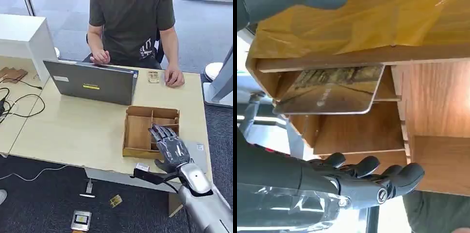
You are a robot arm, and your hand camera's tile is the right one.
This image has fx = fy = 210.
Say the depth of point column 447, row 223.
approximately 717 millimeters

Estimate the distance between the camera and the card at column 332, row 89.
approximately 113 millimeters

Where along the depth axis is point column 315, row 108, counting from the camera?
approximately 105 millimeters

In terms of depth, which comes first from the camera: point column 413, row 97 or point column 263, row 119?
point column 413, row 97

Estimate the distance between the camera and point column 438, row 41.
approximately 106 millimeters

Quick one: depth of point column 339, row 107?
approximately 100 millimeters

